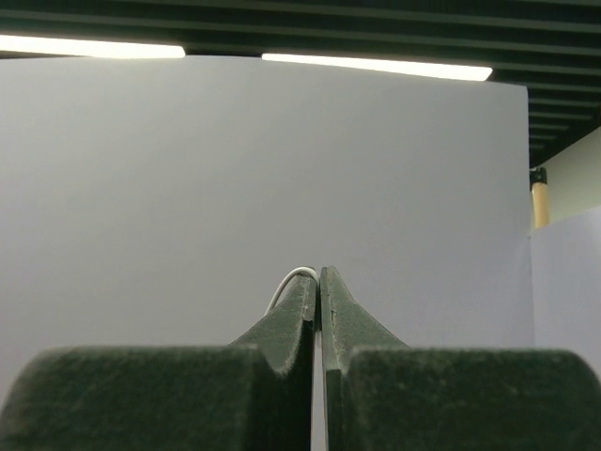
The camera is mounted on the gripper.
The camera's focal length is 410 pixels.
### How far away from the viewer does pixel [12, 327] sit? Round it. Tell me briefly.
It's 27 inches away.

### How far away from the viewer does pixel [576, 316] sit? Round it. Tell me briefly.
It's 23 inches away.

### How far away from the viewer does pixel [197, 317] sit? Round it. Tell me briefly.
It's 27 inches away.

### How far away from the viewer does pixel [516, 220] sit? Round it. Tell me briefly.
It's 27 inches away.

